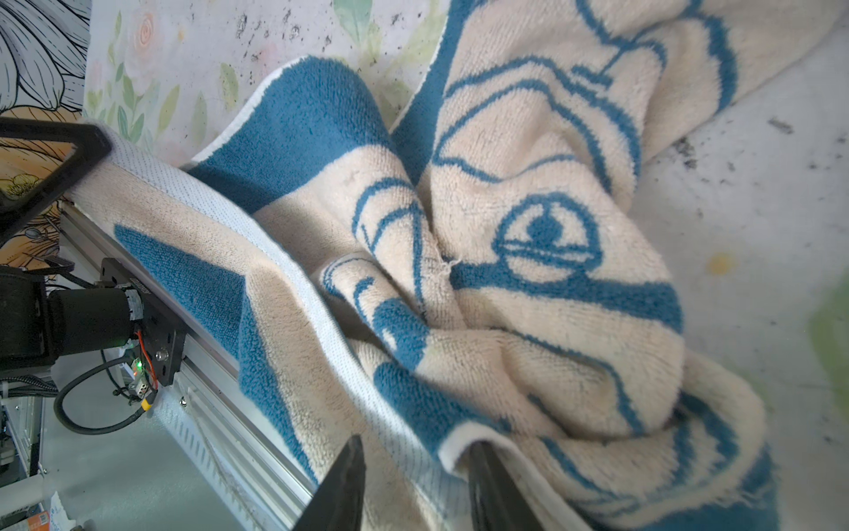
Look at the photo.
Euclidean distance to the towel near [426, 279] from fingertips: 5.9 cm
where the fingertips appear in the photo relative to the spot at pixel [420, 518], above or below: above
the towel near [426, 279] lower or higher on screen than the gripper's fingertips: higher
